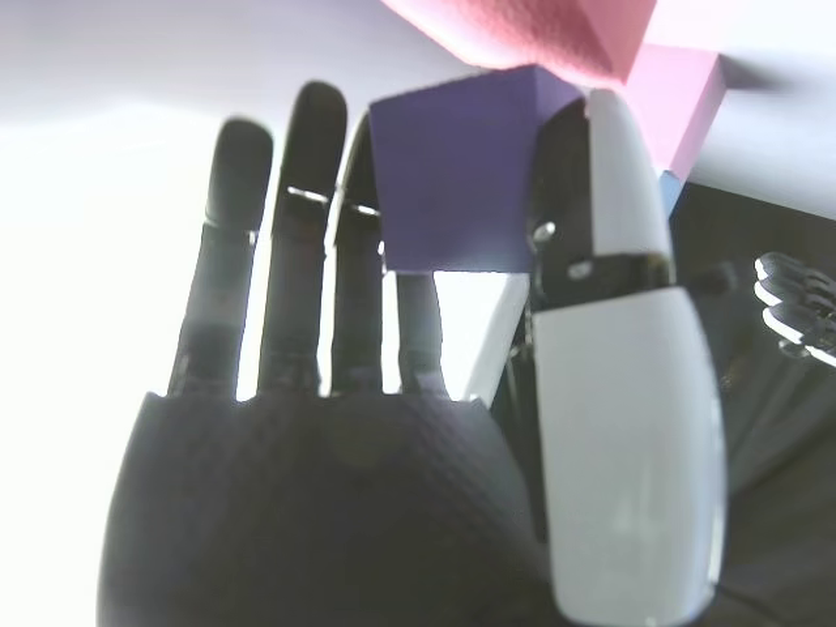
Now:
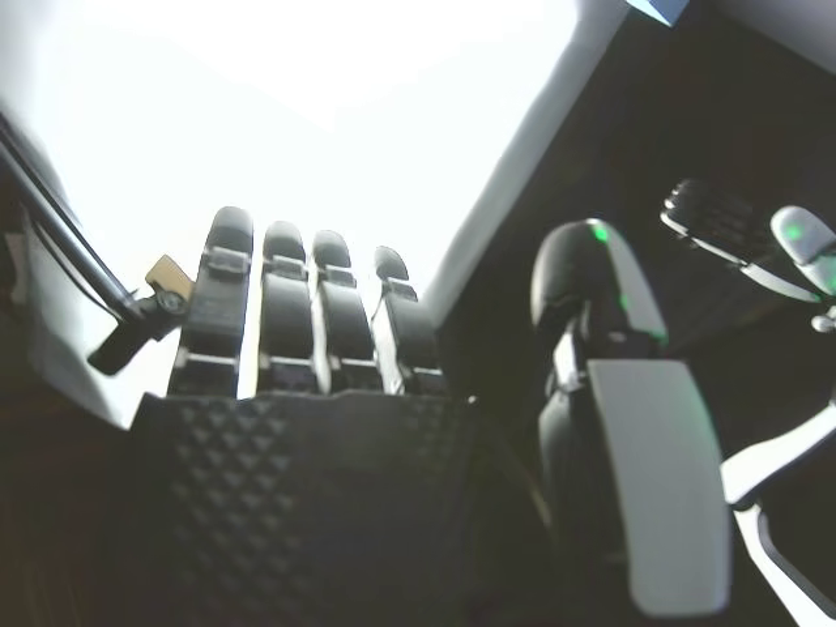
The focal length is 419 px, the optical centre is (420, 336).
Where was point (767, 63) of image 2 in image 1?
[723, 209]
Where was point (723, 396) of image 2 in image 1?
[797, 542]
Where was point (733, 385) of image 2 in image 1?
[804, 527]
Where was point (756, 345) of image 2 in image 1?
[811, 474]
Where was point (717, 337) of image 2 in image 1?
[763, 473]
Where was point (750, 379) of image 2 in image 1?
[820, 516]
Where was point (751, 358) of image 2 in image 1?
[811, 491]
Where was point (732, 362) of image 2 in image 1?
[791, 499]
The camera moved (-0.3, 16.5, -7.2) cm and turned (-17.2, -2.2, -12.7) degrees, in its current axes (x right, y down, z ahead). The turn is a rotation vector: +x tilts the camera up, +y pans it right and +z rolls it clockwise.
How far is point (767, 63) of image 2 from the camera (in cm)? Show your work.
Match in image 1: (723, 209)
Lens distortion: too large to triangulate
Depth by eye ≈ 58.6 cm
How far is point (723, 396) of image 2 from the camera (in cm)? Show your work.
Match in image 1: (797, 542)
Lens distortion: too large to triangulate
Depth by eye ≈ 82.8 cm
